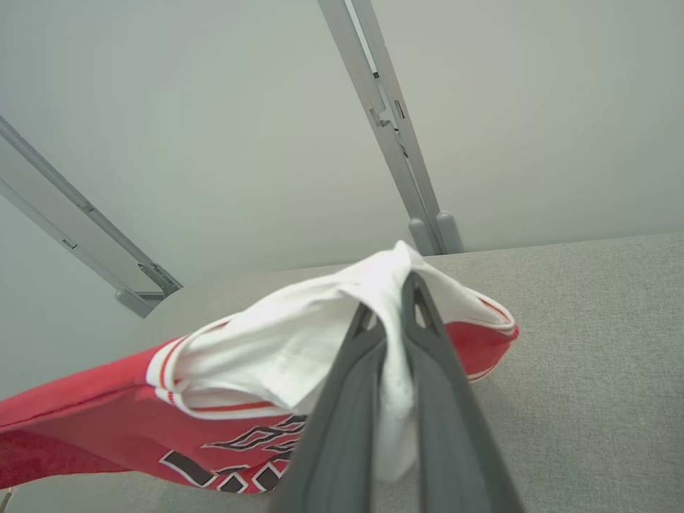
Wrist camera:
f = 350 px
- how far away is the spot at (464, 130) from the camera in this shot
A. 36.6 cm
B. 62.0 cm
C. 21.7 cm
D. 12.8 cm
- B
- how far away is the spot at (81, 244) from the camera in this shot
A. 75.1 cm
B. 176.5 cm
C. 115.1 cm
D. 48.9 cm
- C
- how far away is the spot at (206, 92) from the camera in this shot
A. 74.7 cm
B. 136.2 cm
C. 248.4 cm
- A
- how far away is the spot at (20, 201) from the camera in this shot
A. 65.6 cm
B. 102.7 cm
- B
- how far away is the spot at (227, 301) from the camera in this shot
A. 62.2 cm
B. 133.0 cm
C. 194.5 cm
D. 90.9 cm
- A
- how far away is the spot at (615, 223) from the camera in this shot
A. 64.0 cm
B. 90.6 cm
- A
